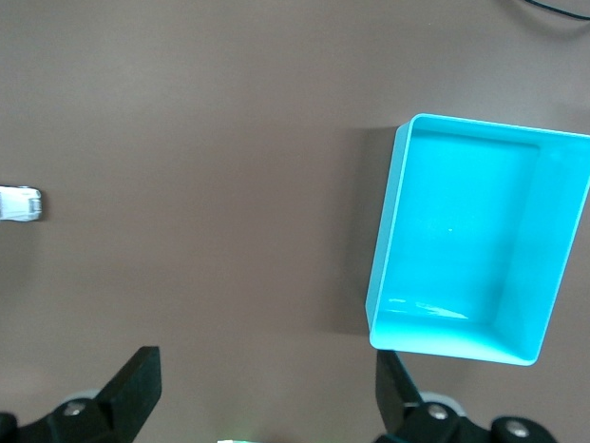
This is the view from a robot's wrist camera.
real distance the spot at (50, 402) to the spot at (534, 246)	33.8 in
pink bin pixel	not visible
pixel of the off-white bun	not in this picture
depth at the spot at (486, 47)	20.5 in
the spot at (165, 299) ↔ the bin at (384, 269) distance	14.3 in
